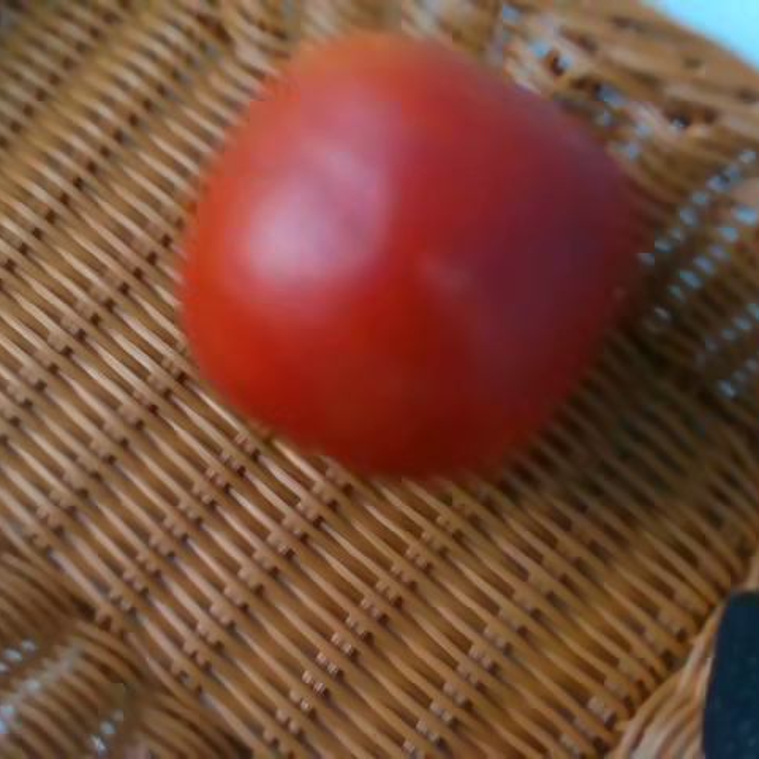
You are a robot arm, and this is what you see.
Q: The basket weave at x=32, y=397 is on the left or the right of the end effector?
a: right b: left
A: b
Q: How far is the basket weave at x=32, y=397 beyond where the jaws currently end, along the gripper axis?
a: 115 mm b: 72 mm
A: a
